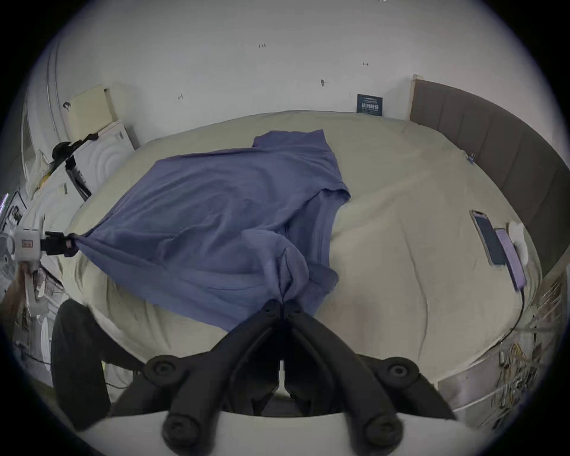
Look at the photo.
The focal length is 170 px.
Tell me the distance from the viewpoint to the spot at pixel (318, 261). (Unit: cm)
19.9

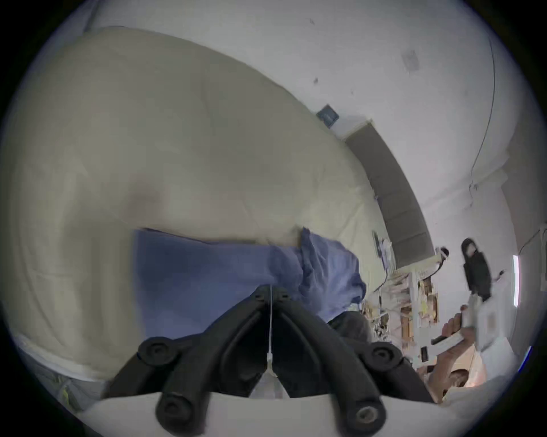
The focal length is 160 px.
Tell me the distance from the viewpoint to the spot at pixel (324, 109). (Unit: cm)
102.0

